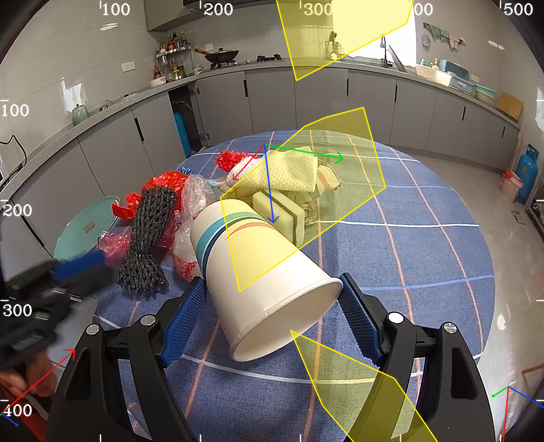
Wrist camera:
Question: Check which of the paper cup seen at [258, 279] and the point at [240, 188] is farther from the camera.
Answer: The point at [240, 188]

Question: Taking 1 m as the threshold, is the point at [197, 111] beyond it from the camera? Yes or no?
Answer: Yes

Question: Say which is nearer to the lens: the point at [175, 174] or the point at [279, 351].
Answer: The point at [279, 351]

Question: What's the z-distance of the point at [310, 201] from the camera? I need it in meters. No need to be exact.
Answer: 0.23 m

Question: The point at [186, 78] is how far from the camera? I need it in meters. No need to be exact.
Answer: 1.26 m

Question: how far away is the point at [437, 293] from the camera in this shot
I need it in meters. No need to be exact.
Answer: 0.16 m

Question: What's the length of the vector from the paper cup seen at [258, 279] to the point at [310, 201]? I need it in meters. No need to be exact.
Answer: 0.17 m

